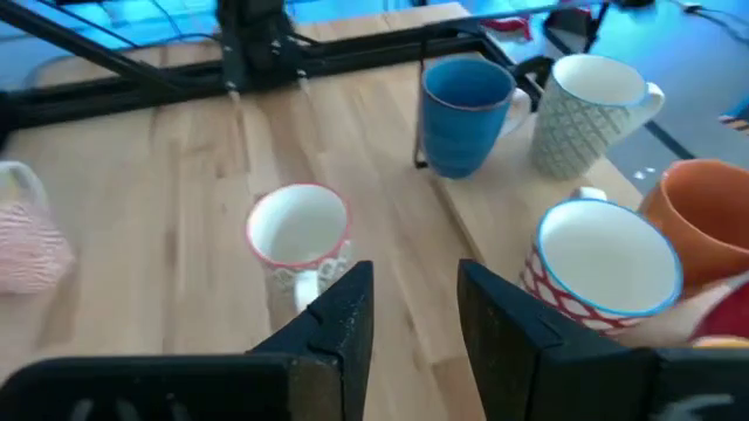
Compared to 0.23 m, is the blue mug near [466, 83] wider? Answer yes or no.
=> no
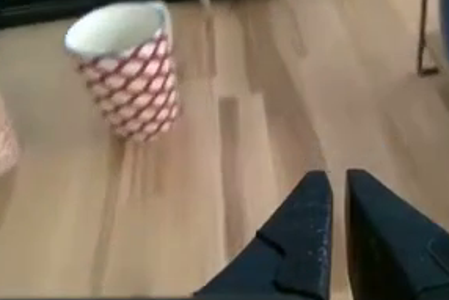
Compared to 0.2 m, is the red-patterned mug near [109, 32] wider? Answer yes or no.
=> no
